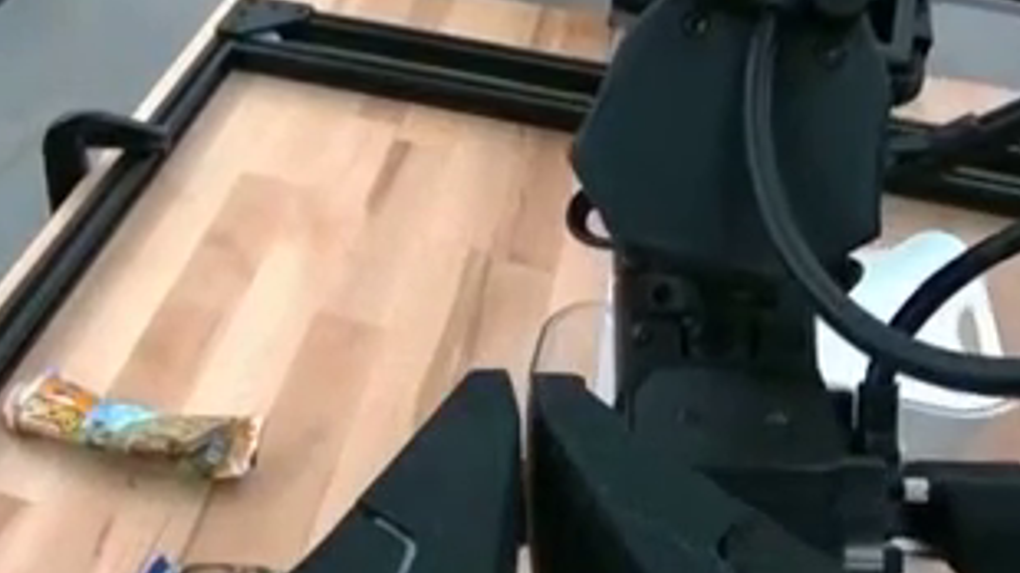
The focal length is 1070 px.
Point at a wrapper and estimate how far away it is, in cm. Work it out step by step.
Pixel: (60, 413)
Edge pixels: (8, 397), (256, 452)
Apparent size = √((256 − 8)² + (452 − 397)²) = 254 px
True size ≈ 13.3 cm
Distance from the camera = focal length × true size / apparent size = 1070 × 13.3 / 254 = 56.0 cm
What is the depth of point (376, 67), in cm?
80.3
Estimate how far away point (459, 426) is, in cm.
9.0
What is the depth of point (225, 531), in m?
0.508
